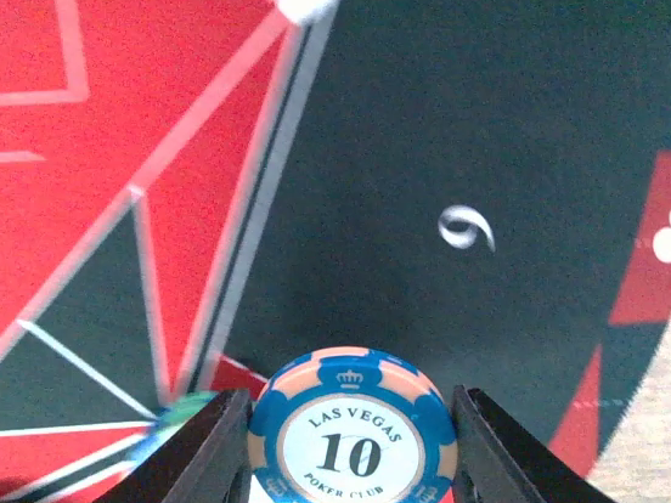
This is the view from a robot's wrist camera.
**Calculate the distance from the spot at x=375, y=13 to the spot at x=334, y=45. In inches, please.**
That's roughly 0.4 inches.

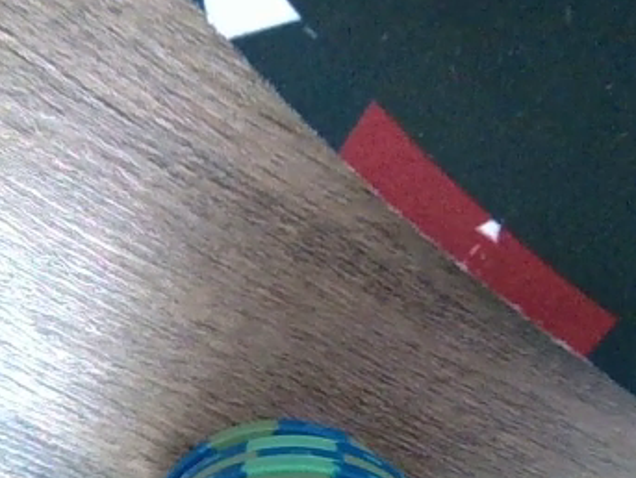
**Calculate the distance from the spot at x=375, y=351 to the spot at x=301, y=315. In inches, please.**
That's roughly 0.5 inches.

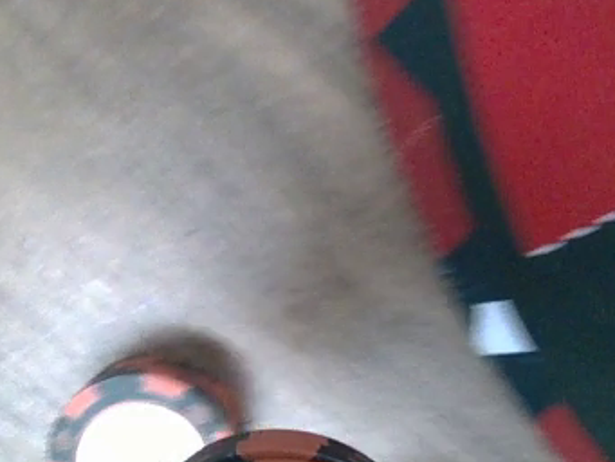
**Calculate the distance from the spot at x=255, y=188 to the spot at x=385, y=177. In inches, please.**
That's roughly 1.1 inches.

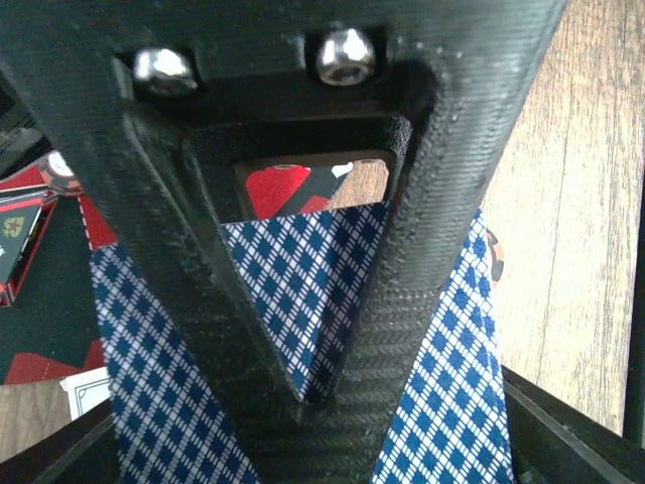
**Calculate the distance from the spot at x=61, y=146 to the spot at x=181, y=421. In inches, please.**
That's roughly 1.8 inches.

